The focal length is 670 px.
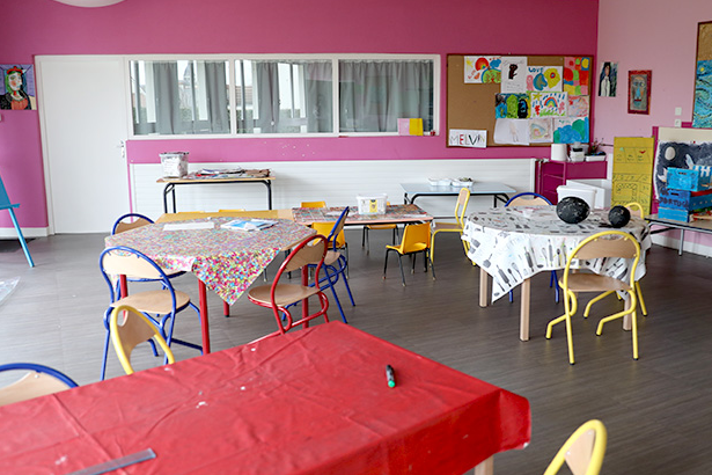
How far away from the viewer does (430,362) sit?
228 centimetres

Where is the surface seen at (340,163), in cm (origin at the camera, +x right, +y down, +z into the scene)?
(-19, -95, 861)

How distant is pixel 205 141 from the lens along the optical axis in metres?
8.52

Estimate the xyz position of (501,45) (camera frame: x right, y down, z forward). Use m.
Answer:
(1.88, -2.47, 8.48)

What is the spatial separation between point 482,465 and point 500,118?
23.1 feet

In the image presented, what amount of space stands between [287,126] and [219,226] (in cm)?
416

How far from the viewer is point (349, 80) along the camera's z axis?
8584 mm

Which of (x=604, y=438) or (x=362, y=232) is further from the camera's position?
(x=362, y=232)

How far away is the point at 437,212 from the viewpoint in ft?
29.0

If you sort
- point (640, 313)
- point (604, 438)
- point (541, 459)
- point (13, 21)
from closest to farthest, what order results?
1. point (604, 438)
2. point (541, 459)
3. point (640, 313)
4. point (13, 21)

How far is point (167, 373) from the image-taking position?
7.37 ft

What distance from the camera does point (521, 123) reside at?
8.69 metres

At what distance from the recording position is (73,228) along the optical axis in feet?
28.2

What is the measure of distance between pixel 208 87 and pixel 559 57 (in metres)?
4.52

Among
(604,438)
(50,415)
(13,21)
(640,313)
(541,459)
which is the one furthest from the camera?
(13,21)

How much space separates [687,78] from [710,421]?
490 centimetres

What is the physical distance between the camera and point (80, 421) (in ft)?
6.36

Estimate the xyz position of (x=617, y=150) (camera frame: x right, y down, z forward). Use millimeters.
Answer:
(3012, -1006, 7536)

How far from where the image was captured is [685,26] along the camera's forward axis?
7023 mm

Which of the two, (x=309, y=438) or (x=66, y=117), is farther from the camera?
(x=66, y=117)

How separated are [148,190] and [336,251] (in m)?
3.99

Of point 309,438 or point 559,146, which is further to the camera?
point 559,146

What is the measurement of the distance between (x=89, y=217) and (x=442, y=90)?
15.6ft
